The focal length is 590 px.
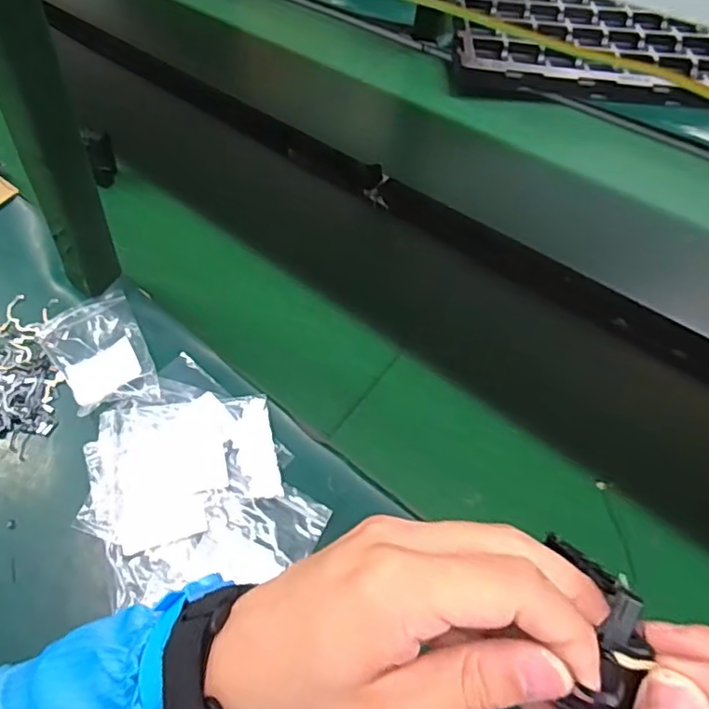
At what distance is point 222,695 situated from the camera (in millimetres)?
235

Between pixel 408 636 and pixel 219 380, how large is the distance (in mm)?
377

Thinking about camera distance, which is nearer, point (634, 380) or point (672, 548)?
point (672, 548)

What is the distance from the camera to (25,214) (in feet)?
2.034

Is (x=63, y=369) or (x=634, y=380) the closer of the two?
(x=63, y=369)

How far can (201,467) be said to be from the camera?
50.3 centimetres

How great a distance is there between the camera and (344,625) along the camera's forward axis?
8.57 inches

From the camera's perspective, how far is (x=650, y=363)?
27.30 inches

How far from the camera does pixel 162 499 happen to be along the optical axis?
1.586ft

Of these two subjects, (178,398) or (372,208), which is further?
(372,208)

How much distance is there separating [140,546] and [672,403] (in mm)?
547

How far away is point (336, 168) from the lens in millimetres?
751

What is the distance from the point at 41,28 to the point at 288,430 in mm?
382

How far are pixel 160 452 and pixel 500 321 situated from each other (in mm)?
419

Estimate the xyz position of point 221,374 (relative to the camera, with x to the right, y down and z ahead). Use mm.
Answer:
(-131, 18, 561)

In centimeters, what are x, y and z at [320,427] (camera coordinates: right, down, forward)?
(-3.6, 6.3, 54.9)

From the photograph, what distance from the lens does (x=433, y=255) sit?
737 mm

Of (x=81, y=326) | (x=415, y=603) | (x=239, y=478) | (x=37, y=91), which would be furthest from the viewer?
(x=81, y=326)

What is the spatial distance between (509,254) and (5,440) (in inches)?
22.50

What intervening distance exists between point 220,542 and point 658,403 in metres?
0.476

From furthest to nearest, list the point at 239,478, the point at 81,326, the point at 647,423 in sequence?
the point at 647,423, the point at 81,326, the point at 239,478

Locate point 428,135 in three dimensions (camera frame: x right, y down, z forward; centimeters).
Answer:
(12.4, -39.3, 105.6)

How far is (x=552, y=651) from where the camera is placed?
0.226 m
